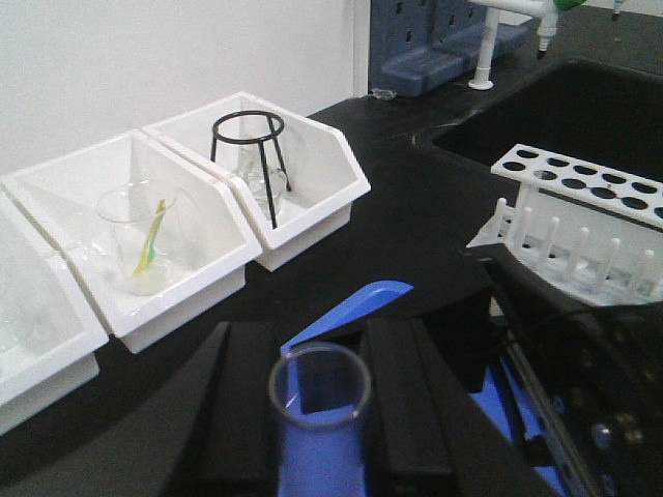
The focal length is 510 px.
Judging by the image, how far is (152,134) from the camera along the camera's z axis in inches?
24.02

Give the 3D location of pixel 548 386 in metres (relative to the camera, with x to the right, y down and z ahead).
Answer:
(0.072, 0.051, 0.165)

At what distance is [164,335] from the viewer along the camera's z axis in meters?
0.499

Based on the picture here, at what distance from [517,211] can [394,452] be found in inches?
19.96

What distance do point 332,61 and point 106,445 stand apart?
2.897 ft

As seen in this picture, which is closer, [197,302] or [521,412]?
[521,412]

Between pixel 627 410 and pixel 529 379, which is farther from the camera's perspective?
pixel 529 379

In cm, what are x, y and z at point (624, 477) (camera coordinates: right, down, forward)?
(7.7, 6.4, 13.3)

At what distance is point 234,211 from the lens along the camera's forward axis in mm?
506

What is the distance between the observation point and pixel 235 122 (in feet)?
2.080

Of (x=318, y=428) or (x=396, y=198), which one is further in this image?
(x=396, y=198)

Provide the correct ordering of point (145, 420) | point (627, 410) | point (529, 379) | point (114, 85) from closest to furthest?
point (145, 420) < point (627, 410) < point (529, 379) < point (114, 85)

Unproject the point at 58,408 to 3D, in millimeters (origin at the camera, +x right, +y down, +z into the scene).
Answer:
(-228, 155, 442)

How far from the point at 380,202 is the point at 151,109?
0.333 metres

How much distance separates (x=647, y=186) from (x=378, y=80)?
1.759 feet

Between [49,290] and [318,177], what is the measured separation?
33.0cm

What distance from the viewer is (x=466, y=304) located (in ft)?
0.559

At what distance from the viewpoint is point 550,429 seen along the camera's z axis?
0.163 meters

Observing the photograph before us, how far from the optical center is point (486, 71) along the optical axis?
95.1 cm

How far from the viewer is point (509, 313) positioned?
17.9cm

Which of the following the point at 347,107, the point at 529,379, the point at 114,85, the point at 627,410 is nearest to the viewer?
the point at 627,410

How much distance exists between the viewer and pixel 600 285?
515mm
